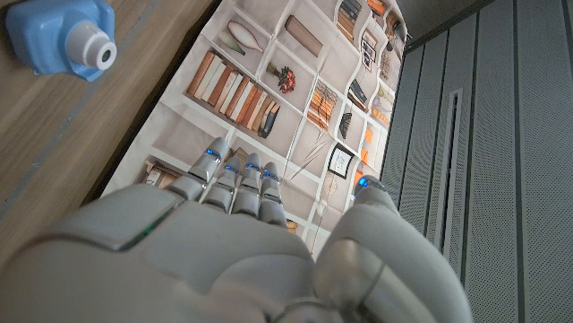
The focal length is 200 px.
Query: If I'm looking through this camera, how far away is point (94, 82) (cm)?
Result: 27.7 centimetres
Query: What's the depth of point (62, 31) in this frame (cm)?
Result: 16.5 centimetres
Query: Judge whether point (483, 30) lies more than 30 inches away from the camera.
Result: yep
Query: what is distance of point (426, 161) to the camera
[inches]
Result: 57.5 inches
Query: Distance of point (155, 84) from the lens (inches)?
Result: 19.6 inches
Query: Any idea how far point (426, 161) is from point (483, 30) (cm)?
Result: 107.3 centimetres
